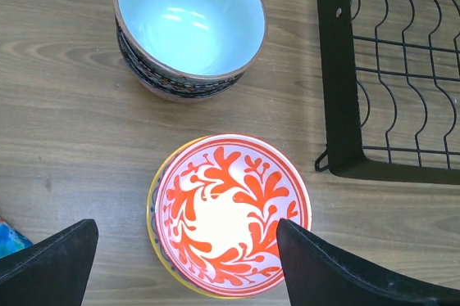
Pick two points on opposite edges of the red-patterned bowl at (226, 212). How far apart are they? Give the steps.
Physical span: about 11.2 cm
Edges: (194, 282), (266, 143)
Span in pixels = sqrt((266 - 194)^2 + (282 - 143)^2) = 157 px
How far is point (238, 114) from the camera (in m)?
0.330
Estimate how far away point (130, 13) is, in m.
0.233
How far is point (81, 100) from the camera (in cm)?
30.3
